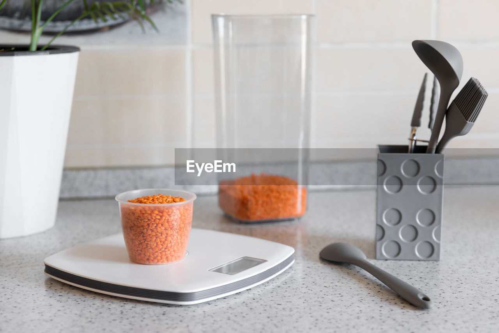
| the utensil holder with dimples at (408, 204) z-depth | 845 mm |
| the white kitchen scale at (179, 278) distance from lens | 775 mm |
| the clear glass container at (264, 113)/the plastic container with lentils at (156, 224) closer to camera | the plastic container with lentils |
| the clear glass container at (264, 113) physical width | 112 mm |
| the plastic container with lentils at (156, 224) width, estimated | 73 mm |
